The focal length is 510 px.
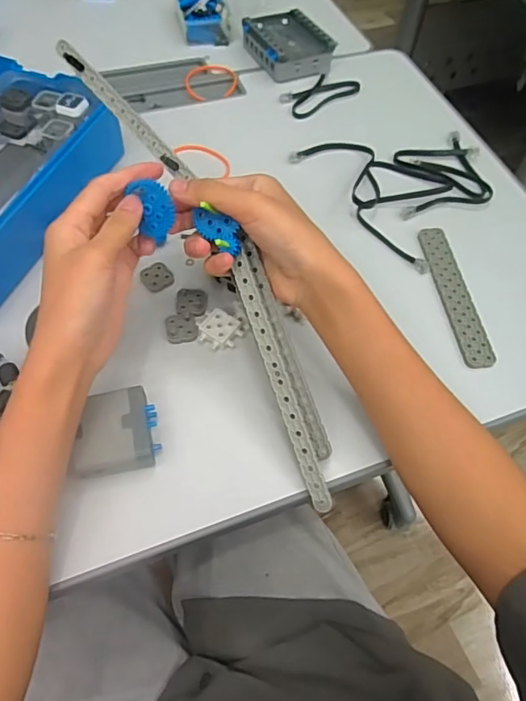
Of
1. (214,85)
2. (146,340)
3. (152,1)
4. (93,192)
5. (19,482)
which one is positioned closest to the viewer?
(19,482)

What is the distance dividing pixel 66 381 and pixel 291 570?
0.901 ft

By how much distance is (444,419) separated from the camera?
1.088ft

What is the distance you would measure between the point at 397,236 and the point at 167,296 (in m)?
0.227

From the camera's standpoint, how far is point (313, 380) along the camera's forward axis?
15.90 inches

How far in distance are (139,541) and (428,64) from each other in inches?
55.67

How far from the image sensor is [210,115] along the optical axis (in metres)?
0.571

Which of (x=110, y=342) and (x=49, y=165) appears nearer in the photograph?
(x=110, y=342)

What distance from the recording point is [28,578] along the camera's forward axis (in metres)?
0.281

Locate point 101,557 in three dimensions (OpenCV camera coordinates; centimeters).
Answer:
(-10.5, 13.5, 33.0)

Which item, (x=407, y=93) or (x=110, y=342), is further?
(x=407, y=93)

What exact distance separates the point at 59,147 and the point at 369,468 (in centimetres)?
36.9

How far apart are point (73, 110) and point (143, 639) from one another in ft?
1.547

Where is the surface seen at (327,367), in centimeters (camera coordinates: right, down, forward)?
(5.2, 1.4, 40.6)

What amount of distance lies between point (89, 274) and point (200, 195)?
91 mm

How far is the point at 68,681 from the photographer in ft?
1.344

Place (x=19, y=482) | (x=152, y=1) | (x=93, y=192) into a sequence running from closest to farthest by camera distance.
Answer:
(x=19, y=482)
(x=93, y=192)
(x=152, y=1)

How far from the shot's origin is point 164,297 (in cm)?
43.3

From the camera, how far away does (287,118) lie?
572mm

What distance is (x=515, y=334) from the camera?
56.9cm

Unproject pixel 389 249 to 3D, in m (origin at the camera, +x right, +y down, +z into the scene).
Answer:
(0.120, -0.096, 0.482)

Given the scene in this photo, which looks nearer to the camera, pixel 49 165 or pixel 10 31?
pixel 49 165

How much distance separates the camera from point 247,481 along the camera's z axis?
363mm
